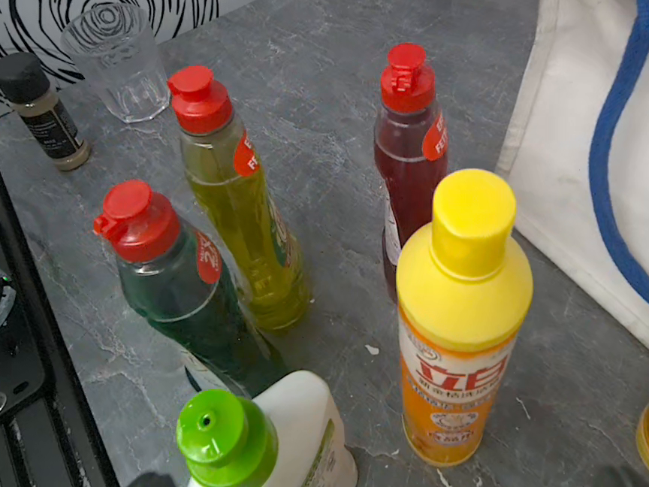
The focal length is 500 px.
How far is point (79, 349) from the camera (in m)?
0.402
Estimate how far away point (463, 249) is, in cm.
16.6
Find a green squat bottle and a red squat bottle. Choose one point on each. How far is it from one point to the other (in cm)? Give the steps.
Green squat bottle: pixel (222, 164), depth ≈ 28.8 cm
Red squat bottle: pixel (412, 143), depth ≈ 28.7 cm
Offset in the image plane ≈ 10.9 cm
Depth offset = 28.8 - 28.7 = 0.1 cm
Distance = √(offset in the image plane² + depth offset²) = √(10.9² + 0.1²) = 10.9 cm
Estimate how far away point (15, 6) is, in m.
0.582
